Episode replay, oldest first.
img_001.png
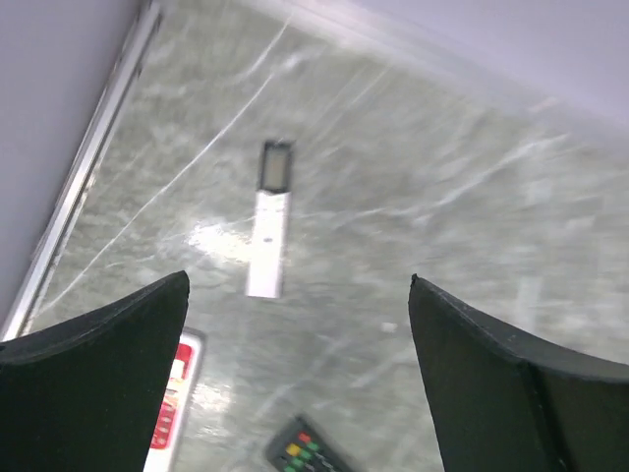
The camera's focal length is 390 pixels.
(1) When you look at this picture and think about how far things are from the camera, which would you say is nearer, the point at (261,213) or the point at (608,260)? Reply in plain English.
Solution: The point at (261,213) and the point at (608,260) differ in depth, and the closer of them is the point at (261,213).
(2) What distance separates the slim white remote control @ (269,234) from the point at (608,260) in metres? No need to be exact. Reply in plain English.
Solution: The actual distance between the slim white remote control @ (269,234) and the point at (608,260) is close to 0.39 m.
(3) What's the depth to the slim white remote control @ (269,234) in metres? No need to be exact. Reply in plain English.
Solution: In camera coordinates, the slim white remote control @ (269,234) has a depth of 0.37 m.
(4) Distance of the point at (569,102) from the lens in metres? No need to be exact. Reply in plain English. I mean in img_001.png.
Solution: The point at (569,102) sits 0.43 m from the camera.
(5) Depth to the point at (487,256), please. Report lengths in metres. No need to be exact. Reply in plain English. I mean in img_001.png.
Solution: The range from the camera to the point at (487,256) is 0.42 m.
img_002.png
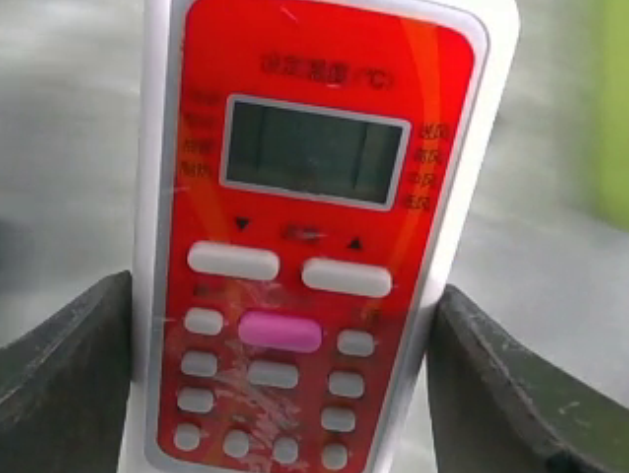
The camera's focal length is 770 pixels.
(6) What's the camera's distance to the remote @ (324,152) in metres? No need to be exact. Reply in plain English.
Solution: Relative to the camera, the remote @ (324,152) sits at a depth of 0.12 m.
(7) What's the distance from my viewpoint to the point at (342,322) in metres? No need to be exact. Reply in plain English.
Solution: The point at (342,322) lies at roughly 0.13 m from the camera.
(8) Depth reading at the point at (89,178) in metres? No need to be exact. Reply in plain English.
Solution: The camera's distance to the point at (89,178) comes out to 0.28 m.
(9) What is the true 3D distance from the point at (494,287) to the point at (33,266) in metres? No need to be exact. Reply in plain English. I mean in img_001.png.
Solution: The distance from the point at (494,287) to the point at (33,266) is 0.47 m.
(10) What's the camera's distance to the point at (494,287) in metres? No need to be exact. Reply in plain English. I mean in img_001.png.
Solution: The photo places the point at (494,287) at a depth of 0.42 m.
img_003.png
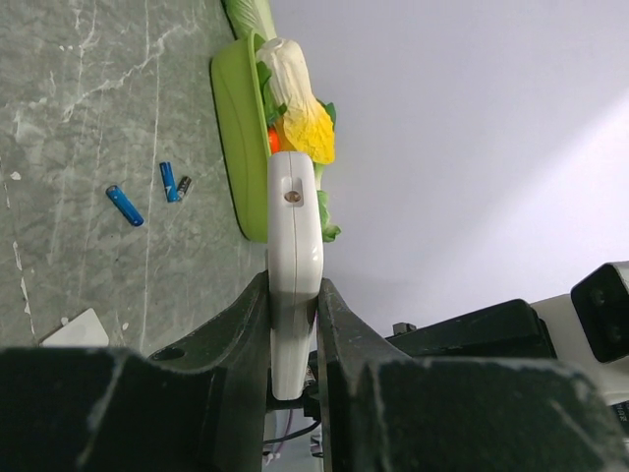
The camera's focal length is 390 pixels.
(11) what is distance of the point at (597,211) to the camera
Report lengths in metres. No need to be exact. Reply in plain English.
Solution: Along the camera's viewing axis, the point at (597,211) is 0.78 m out.
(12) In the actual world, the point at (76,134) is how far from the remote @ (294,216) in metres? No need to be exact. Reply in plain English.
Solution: The Euclidean distance from the point at (76,134) to the remote @ (294,216) measures 0.26 m.
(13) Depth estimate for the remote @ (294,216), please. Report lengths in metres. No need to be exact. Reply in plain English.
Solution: In this image, the depth of the remote @ (294,216) is roughly 0.12 m.
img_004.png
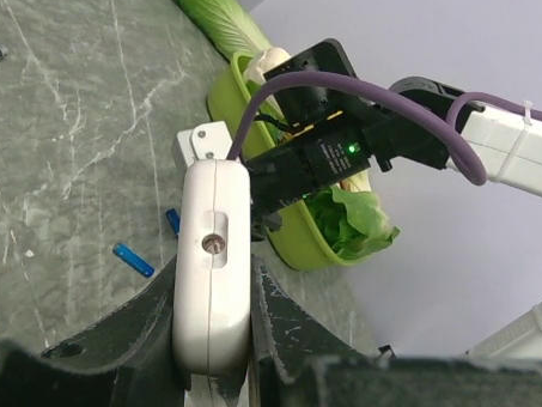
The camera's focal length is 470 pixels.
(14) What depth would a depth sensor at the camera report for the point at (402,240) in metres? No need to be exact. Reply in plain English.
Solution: The z-distance from the camera to the point at (402,240) is 0.83 m.
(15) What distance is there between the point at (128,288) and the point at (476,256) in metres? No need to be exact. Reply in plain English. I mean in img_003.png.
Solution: The real-world distance between the point at (128,288) and the point at (476,256) is approximately 0.70 m.
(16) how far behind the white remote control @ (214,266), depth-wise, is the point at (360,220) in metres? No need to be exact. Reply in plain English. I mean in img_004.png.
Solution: How much farther the point at (360,220) is than the white remote control @ (214,266) from the camera: 0.53 m.
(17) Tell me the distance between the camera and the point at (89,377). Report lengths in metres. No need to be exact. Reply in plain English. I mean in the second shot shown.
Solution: Relative to the camera, the point at (89,377) sits at a depth of 0.11 m.
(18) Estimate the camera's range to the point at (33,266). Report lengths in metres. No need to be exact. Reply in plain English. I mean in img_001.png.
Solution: The depth of the point at (33,266) is 0.36 m.
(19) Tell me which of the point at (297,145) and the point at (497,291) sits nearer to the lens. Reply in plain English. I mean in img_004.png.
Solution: Of the point at (297,145) and the point at (497,291), the camera is closer to the point at (297,145).
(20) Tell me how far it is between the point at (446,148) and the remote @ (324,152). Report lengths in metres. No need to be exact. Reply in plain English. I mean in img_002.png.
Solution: The Euclidean distance from the point at (446,148) to the remote @ (324,152) measures 0.02 m.
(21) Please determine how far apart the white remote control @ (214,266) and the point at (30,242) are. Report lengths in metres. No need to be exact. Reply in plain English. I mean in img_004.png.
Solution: The direct distance between the white remote control @ (214,266) and the point at (30,242) works out to 0.30 m.
